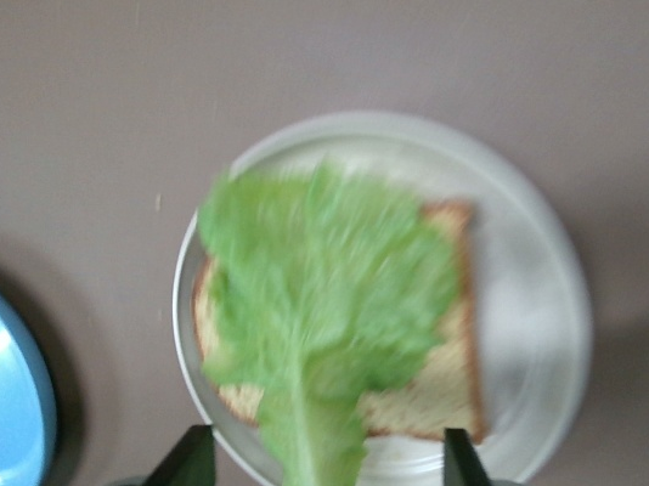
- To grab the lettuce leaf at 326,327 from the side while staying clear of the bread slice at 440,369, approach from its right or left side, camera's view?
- Left
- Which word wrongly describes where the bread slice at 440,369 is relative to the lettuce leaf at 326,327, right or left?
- Left
